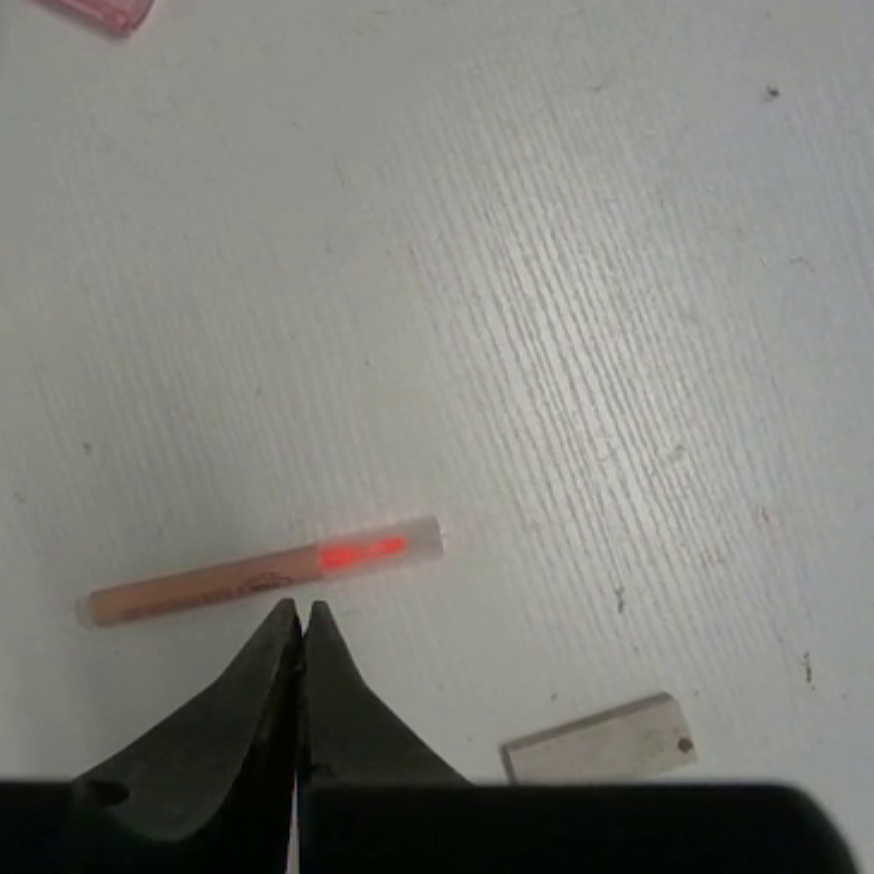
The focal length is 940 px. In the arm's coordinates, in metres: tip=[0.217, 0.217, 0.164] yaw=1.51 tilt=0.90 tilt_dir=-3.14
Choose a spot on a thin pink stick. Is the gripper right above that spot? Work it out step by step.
Thin pink stick: pixel (259, 573)
Where the gripper would land: (357, 575)
Error right in the image ~ -0.030 m
Error up in the image ~ 0.000 m
Image right, in the arm's axes = (cos(yaw), sin(yaw)) = (cos(1.51), sin(1.51)) = (0.061, 0.998)
Image up, in the arm's axes = (-sin(yaw), cos(yaw)) = (-0.998, 0.061)
Move = error right * image right + error up * image up = -0.030 * (0.061, 0.998) + 0.000 * (-0.998, 0.061) = (-0.002, -0.030) m
Goal = tip + move = (0.217, 0.217) + (-0.002, -0.030) = (0.215, 0.187) m
Length of the move = sqrt((-0.002)**2 + (-0.030)**2) = 0.030 m
Lined up (within 0.02 m)? 0.030 >= 0.02, so no
